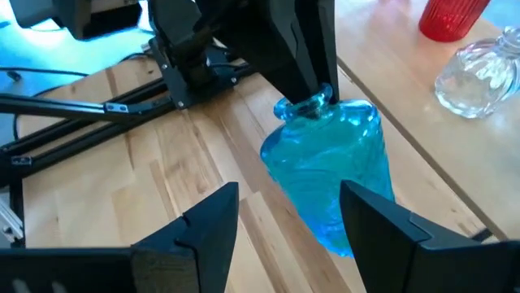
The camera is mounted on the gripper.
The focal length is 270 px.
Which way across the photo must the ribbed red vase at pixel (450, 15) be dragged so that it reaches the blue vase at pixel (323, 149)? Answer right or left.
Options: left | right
left
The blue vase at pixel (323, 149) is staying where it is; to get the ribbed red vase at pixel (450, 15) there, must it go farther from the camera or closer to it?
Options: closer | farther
closer
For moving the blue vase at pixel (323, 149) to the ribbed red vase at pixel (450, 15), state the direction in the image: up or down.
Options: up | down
up
